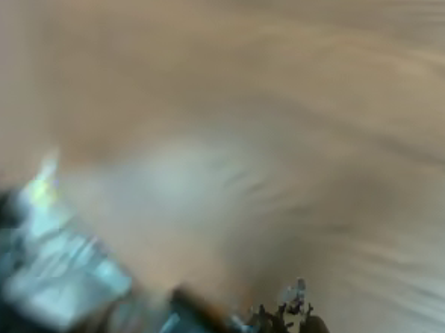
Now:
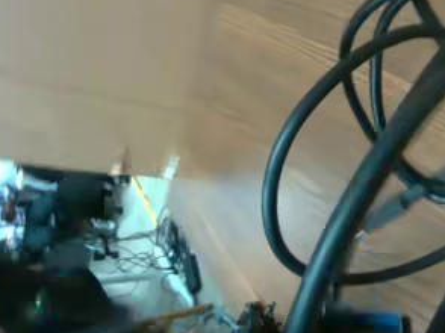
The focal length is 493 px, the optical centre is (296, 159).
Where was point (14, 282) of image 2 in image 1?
moved
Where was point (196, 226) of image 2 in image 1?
[96, 224]
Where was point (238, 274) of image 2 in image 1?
[154, 264]
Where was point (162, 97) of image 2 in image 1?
[13, 94]
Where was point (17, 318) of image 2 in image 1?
moved
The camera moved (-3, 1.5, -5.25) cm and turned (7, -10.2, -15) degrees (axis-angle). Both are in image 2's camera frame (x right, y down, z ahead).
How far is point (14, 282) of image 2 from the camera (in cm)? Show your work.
In image 1: it moved, so can't triangulate
Estimated depth: about 23.7 cm
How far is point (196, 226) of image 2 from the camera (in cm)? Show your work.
In image 1: (96, 224)
Lens distortion: small
With the camera's turn undone = (96, 224) rotated by (-7, 10.2, 15) degrees = (172, 239)
Shift in x = 172 - 196 = -24 px
Pixels from centre = 172 - 296 = -124 px
Depth = (focal length * move right - pixels from centre * move ahead) / shift = (493 * (-3) - (-124) * (-5.25)) / (-24) = (-1479 - 651) / (-24) = -2130 / (-24) = 88.8 cm
